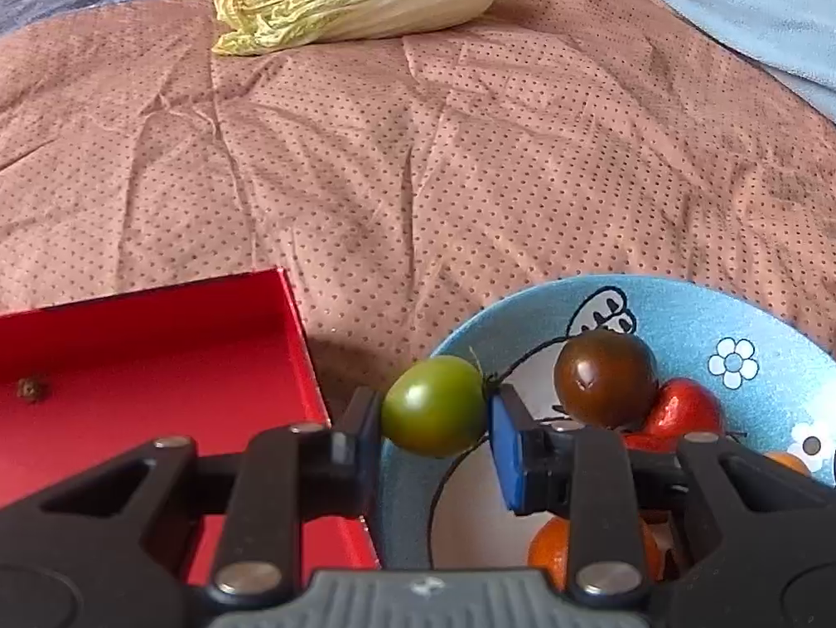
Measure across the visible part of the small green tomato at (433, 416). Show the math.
True size: about 2.5 cm
Opposite edges: (433, 357), (433, 456)
Size in pixels = 456 - 357 = 99 px
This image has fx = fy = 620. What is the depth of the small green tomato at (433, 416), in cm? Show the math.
Distance = focal length * true size / size in pixels = 620 * 2.5 / 99 = 15.7 cm
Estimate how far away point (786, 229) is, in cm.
30.5
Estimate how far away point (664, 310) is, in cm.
25.2
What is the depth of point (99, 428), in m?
0.197
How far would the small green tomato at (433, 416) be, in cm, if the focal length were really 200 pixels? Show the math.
Distance = focal length * true size / size in pixels = 200 * 2.5 / 99 = 5.1 cm
